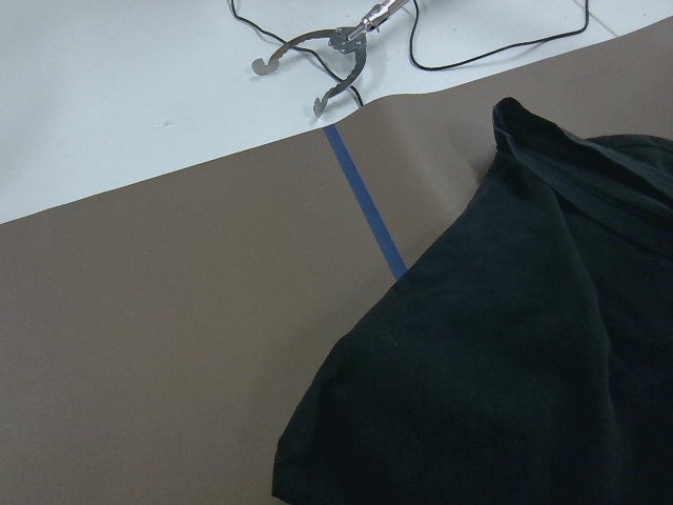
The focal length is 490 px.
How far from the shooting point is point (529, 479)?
0.232m

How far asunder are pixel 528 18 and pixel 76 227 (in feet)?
1.960

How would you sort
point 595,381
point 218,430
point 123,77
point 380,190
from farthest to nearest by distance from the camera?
point 123,77, point 380,190, point 218,430, point 595,381

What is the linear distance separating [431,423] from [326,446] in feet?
0.176

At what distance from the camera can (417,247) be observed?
0.332 m

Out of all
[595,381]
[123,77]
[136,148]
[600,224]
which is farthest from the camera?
[123,77]

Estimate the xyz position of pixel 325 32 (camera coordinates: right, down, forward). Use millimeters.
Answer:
(-15, -284, 622)

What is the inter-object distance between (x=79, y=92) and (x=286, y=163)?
16.06 inches

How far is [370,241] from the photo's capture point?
13.35 inches

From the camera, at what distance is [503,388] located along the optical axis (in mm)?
253

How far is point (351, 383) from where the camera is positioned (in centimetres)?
25.3

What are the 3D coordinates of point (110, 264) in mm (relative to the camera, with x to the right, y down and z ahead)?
(-162, 7, 350)

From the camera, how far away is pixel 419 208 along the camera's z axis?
35.0cm

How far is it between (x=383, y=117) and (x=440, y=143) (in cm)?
5.3

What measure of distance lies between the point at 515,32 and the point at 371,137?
1.194 ft

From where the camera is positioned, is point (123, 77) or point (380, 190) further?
point (123, 77)

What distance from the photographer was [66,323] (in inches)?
12.87

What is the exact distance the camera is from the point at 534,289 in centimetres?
28.8

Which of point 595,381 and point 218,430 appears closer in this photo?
point 595,381

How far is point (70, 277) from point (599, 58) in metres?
0.461

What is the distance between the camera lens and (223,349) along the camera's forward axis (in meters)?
0.306

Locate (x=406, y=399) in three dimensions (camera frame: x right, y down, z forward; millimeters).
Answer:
(35, 72, 246)

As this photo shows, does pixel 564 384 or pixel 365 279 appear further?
pixel 365 279
